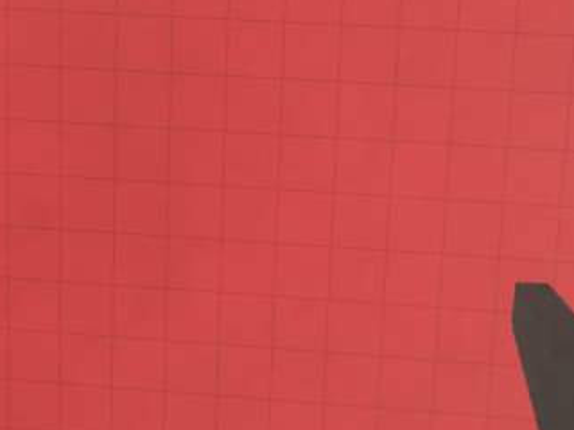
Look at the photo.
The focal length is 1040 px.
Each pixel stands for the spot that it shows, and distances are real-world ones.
Question: what is distance between point x=515, y=140 and point x=478, y=187
Answer: 1.4 cm

Question: How far does point x=174, y=300 lie from the point of view of this shot?
A. 13.5 cm B. 26.0 cm
Answer: B. 26.0 cm

Question: How much distance separates the camera from point x=404, y=38?
A. 23.9 cm B. 46.0 cm
Answer: A. 23.9 cm

Question: What is the depth value of point x=515, y=140?
A. 24.1 cm B. 12.5 cm
Answer: A. 24.1 cm

